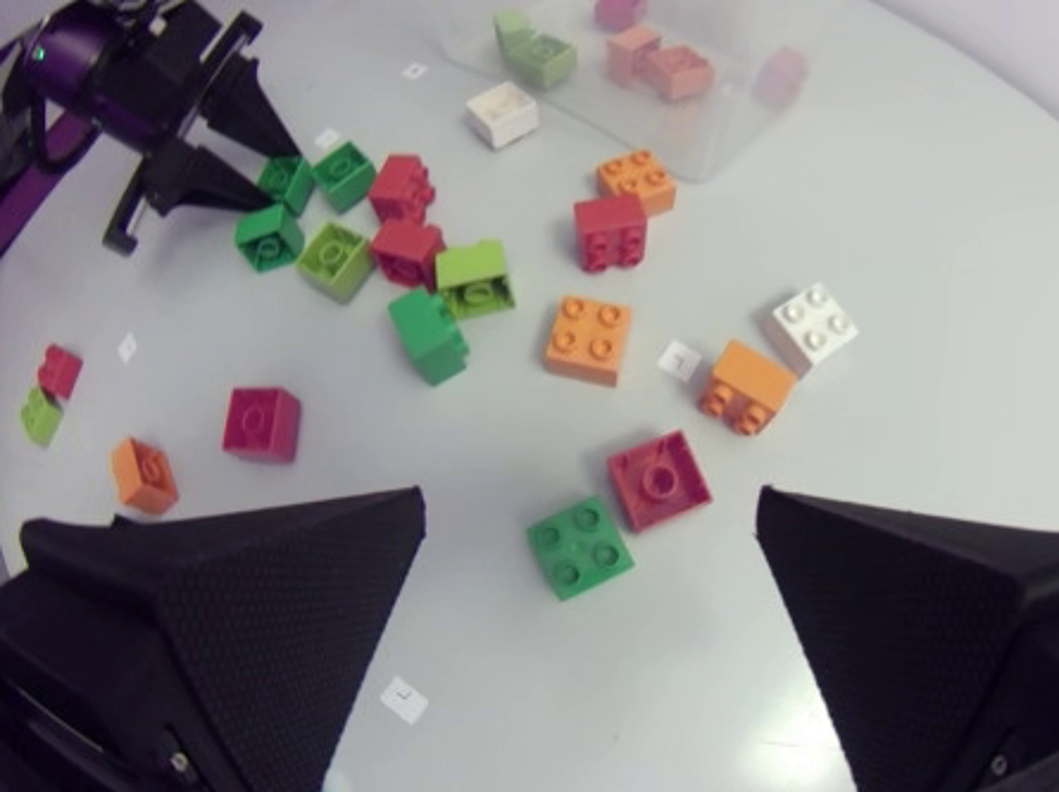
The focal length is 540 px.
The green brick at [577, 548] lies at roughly 0.195 m from the camera.
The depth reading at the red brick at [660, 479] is 0.211 m.
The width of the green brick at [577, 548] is 0.032 m.
